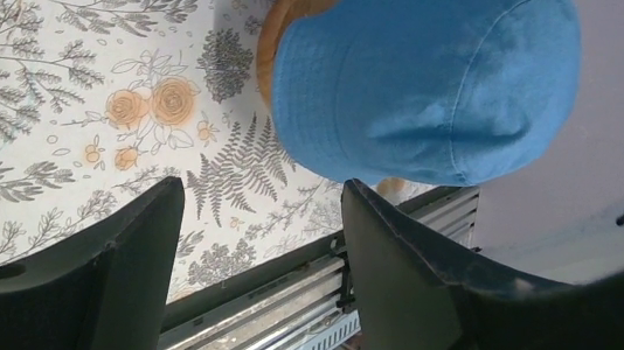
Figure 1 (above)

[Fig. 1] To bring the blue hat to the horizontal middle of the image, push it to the left.
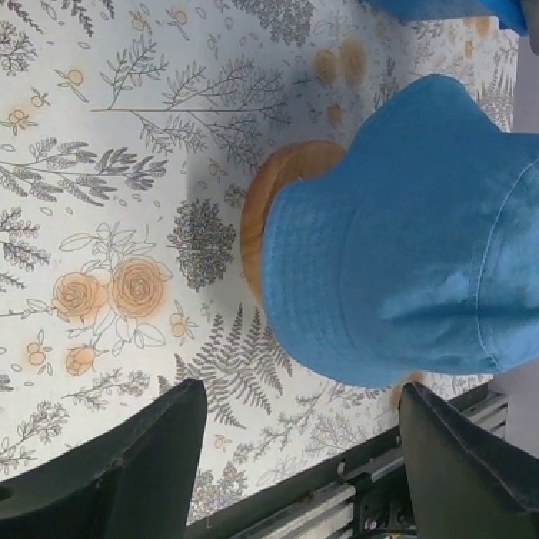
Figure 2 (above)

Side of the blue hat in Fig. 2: right.
